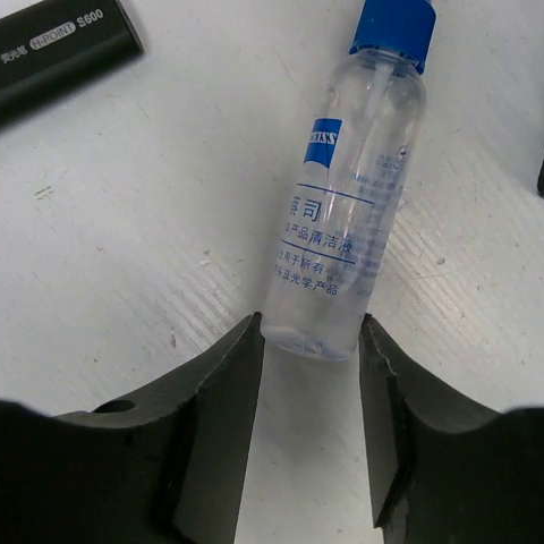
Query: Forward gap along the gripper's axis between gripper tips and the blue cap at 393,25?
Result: about 2.1in
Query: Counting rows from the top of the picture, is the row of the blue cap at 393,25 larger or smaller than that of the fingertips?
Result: smaller
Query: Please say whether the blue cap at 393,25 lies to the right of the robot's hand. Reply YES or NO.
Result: YES
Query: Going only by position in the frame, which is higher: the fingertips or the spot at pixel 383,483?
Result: the fingertips
